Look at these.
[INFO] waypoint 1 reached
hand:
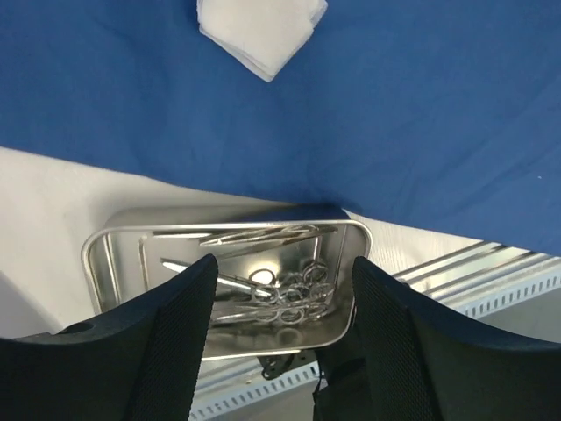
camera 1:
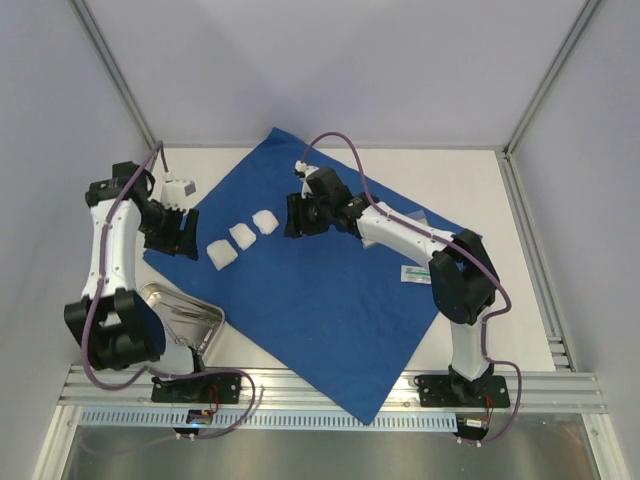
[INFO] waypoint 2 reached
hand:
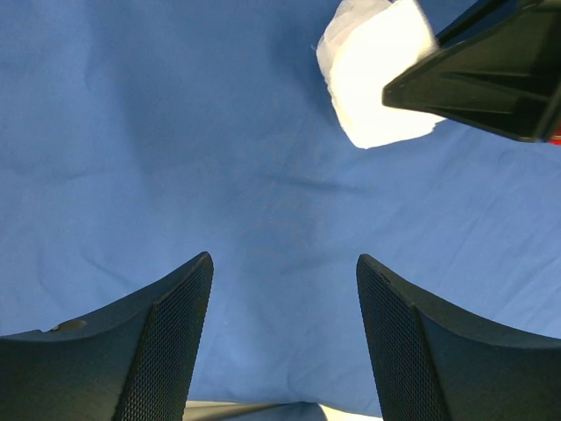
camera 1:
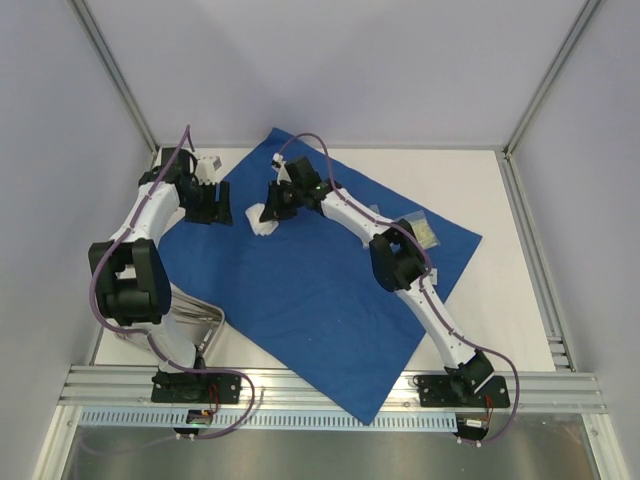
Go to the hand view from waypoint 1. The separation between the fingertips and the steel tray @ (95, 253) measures 194mm.
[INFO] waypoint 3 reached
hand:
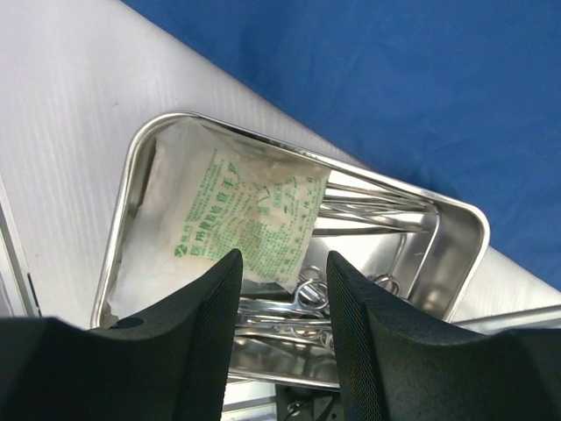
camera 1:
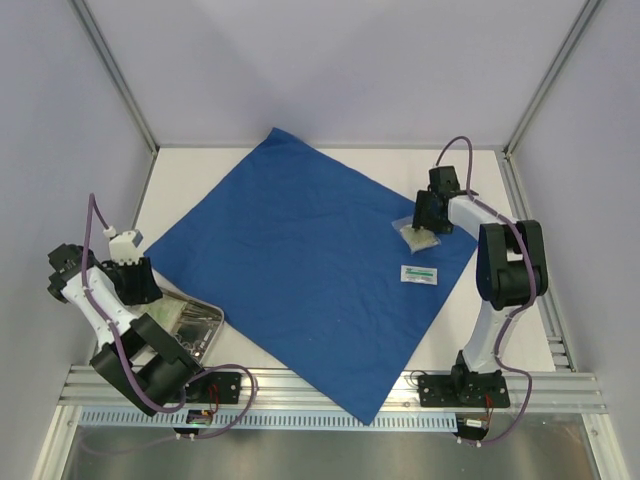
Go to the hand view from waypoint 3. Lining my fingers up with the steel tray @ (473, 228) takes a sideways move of 134mm to the right.
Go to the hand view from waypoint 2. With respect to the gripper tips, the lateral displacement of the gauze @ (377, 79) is 51mm to the right.
